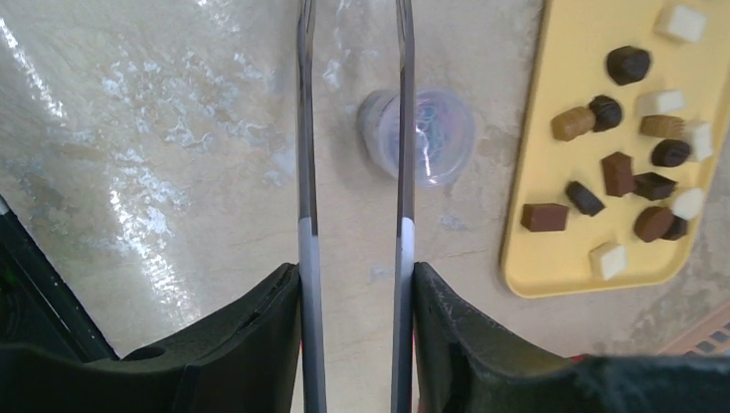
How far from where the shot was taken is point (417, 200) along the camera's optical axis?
1.037ft

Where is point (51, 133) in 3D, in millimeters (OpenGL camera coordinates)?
(-170, 39, -236)

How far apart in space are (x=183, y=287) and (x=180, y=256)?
22 millimetres

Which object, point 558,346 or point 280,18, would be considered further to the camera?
point 558,346

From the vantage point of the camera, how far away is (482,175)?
0.328 m

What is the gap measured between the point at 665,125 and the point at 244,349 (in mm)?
385

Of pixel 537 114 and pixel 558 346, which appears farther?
pixel 558 346

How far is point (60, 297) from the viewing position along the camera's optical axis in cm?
25.9

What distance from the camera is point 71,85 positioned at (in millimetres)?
232

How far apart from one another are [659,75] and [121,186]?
0.417 metres

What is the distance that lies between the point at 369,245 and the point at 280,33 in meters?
0.155

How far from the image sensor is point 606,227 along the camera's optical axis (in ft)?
1.250

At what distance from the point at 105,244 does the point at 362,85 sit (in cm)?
18.6

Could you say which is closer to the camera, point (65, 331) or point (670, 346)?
point (65, 331)

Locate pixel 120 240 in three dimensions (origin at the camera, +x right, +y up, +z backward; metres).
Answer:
(-0.148, -0.020, -0.263)

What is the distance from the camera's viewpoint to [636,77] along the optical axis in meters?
0.322

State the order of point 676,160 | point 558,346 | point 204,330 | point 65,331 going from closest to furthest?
1. point 204,330
2. point 65,331
3. point 676,160
4. point 558,346

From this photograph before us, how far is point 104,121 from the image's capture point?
0.241 meters

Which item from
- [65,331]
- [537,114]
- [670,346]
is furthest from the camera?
[670,346]

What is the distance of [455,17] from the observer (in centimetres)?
28.5

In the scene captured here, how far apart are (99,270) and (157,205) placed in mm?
53

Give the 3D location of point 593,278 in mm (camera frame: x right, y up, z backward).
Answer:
(214, -67, -392)

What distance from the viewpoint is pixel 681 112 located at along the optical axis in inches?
14.49
